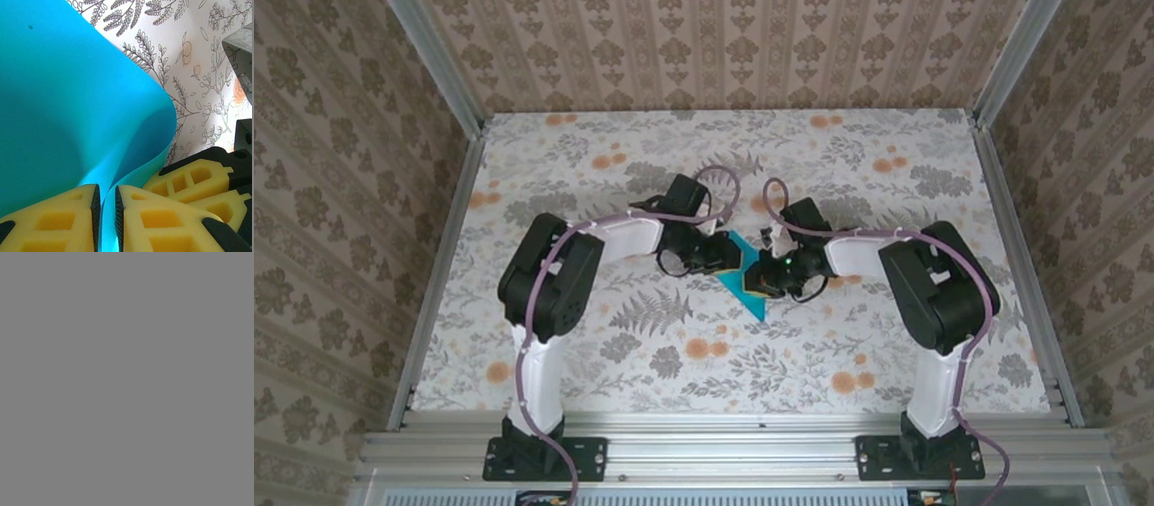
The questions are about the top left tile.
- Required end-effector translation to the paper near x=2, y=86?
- Left 0.034 meters; up 0.047 meters; back 0.002 meters.
